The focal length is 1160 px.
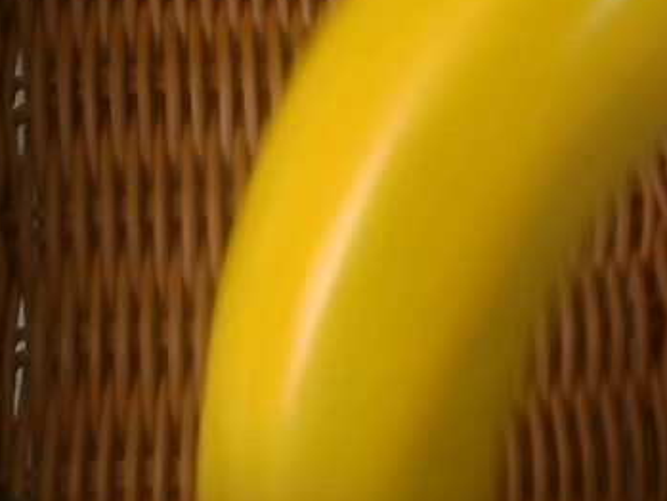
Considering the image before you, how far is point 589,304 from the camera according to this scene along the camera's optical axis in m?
0.251

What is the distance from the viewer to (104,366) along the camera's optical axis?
23.8 cm

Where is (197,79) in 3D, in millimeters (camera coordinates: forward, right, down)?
(244, -29, -36)

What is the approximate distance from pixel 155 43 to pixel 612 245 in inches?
4.23

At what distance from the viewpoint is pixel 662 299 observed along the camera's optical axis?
25.1 cm

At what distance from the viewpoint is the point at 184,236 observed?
24.1 cm

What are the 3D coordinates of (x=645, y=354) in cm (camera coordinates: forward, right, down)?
(25.0, 6.6, 2.2)

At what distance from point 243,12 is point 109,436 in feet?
0.306

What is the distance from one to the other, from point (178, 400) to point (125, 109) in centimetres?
6.2

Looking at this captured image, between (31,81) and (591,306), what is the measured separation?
0.418 feet

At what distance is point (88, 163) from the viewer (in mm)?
243

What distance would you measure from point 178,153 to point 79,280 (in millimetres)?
33

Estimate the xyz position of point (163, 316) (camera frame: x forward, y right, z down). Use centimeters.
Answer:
(24.1, -3.5, 1.4)

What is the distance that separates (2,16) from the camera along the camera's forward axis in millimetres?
244

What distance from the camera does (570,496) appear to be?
0.802 feet

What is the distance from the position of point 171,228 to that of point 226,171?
0.017 meters

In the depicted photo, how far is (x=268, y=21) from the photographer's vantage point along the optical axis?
24.8 centimetres

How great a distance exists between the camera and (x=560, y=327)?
0.250m
